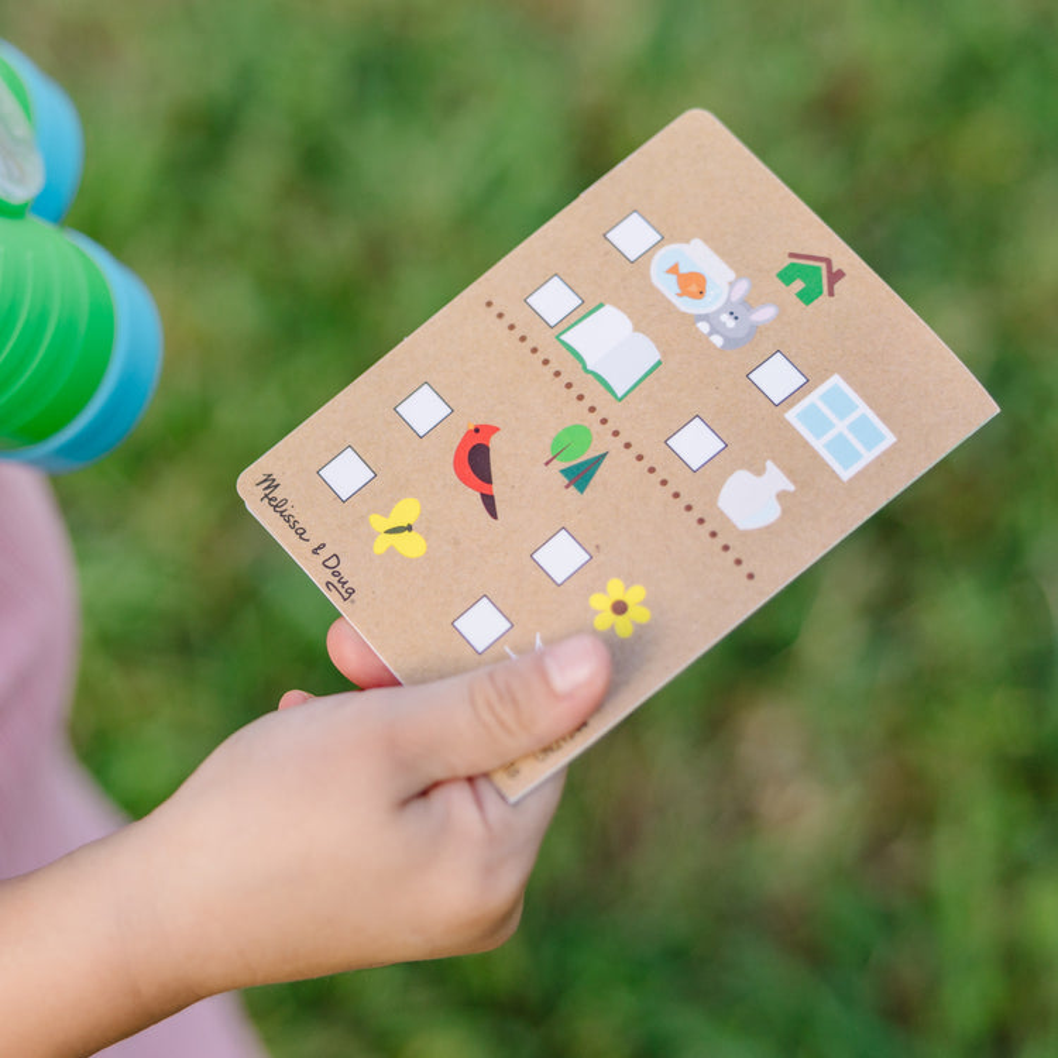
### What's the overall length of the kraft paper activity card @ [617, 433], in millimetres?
140 millimetres

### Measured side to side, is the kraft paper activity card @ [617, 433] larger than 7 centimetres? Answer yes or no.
yes

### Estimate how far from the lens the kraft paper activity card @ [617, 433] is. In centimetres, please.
37 centimetres

